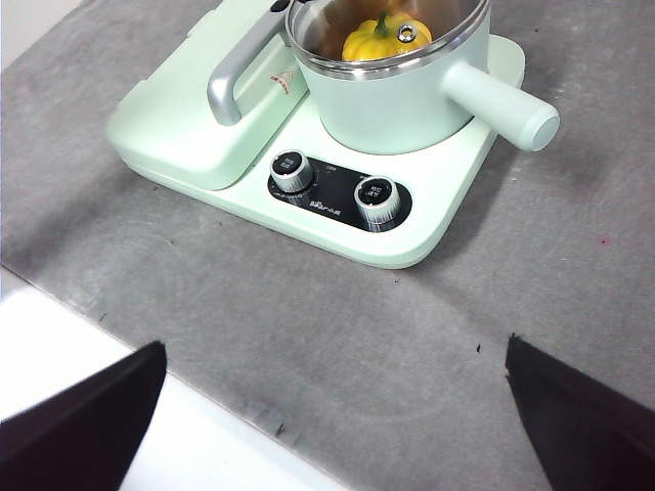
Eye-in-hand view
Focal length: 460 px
Query: Depth check: is the spot at (60, 223) in front of the pumpkin at pixel (387, 38) from the camera's point of view?
Result: no
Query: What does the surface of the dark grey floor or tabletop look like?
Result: Mottled, with small specks
Query: Is the spot at (601, 59) more in the foreground than the spot at (428, 40)?
Result: no
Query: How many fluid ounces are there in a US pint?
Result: There are 16 US fluid ounces in a US pint.
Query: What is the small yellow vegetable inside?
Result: The pale green pot
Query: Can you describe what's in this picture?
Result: A pale green cooking appliance with two control knobs and a pot holding a small yellow pumpkin sits on a dark grey surface, with two dark gripper fingers at the lower edges.
